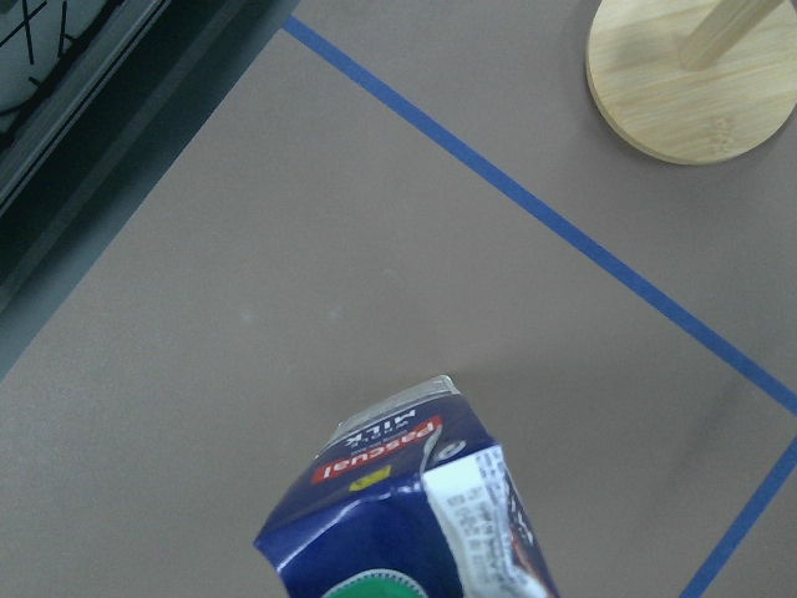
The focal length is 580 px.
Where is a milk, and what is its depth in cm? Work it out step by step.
Pixel: (405, 516)
Edges: (276, 573), (512, 481)
Size in pixels = sqrt((512 - 276)^2 + (573 - 481)^2) = 253 px
True size: about 6.7 cm
Distance = focal length * true size / size in pixels = 580 * 6.7 / 253 = 15.4 cm
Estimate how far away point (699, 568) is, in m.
0.33
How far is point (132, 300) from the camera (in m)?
0.34
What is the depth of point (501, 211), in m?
0.34
